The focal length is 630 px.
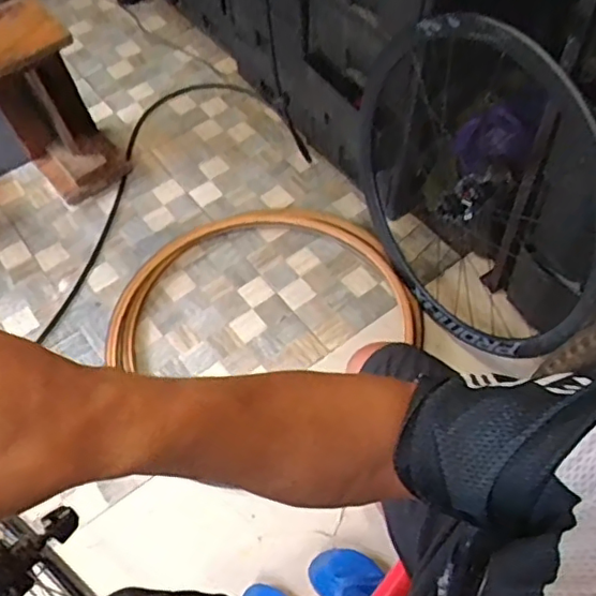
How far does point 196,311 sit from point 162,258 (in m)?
0.164

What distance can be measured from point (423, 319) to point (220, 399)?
109.0cm

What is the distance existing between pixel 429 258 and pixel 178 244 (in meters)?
0.581

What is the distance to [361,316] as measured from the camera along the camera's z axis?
1375 millimetres

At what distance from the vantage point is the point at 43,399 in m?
0.226

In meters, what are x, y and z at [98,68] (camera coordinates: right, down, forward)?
(-0.597, -0.688, 1.933)

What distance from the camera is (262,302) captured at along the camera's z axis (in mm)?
1401

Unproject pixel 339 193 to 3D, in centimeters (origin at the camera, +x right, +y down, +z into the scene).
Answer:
(10.5, -26.4, 158.8)

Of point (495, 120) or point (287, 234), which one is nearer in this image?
point (495, 120)

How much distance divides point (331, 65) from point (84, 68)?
0.982 metres

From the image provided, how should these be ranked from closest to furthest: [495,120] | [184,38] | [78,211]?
[495,120] < [78,211] < [184,38]

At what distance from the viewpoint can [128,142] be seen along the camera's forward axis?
1778mm

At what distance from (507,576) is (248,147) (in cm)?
150.5

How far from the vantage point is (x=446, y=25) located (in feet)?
3.232

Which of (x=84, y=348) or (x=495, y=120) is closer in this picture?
(x=495, y=120)

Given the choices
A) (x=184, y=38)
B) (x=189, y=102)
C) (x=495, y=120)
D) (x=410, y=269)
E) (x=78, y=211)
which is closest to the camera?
(x=495, y=120)

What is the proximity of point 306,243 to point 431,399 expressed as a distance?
3.722 feet

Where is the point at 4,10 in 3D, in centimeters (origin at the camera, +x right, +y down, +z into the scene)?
(-64.6, -63.6, 144.1)

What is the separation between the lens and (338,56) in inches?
54.49

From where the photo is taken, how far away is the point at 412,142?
125.8cm

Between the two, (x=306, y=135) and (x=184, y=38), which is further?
(x=184, y=38)

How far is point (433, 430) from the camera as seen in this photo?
36.1 centimetres

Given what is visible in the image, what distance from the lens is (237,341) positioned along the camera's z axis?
1.384 m
